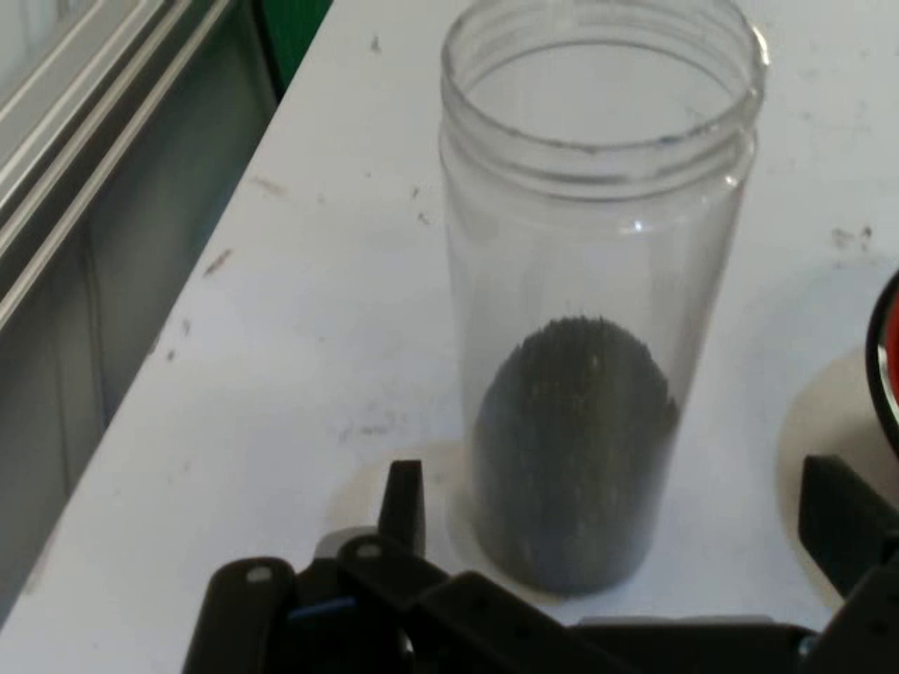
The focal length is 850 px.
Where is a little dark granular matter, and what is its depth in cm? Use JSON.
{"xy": [576, 421], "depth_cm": 21.5}
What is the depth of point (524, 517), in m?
0.253
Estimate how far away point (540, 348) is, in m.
0.198
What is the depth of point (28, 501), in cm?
64.7
